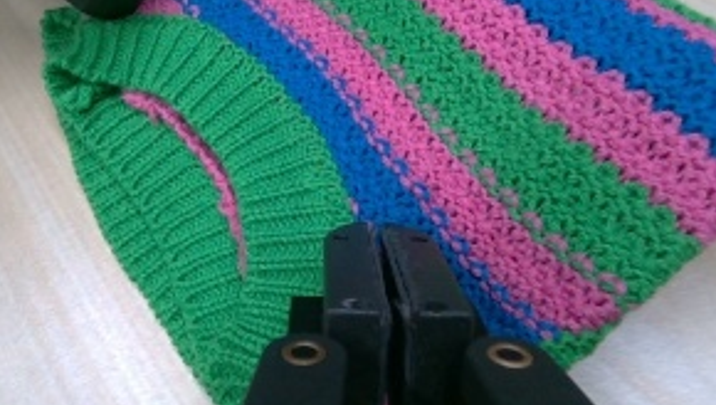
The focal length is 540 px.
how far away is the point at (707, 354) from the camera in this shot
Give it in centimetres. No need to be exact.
11 centimetres
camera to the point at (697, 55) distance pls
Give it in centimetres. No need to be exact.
10 centimetres
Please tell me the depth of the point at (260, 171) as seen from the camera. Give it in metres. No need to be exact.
0.11 metres
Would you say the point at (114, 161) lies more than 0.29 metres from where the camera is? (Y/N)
N
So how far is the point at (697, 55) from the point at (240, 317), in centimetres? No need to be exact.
9 centimetres
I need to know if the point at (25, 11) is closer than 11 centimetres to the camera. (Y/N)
N
